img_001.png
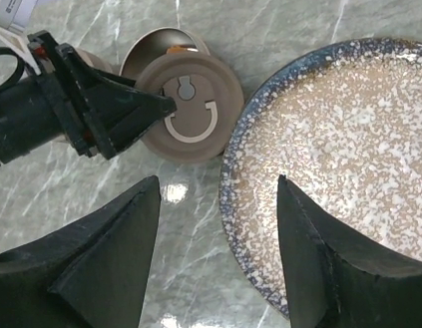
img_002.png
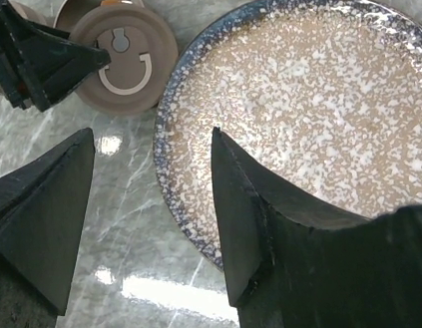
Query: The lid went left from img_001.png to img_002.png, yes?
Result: yes
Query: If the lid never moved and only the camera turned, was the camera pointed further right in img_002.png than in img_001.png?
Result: yes
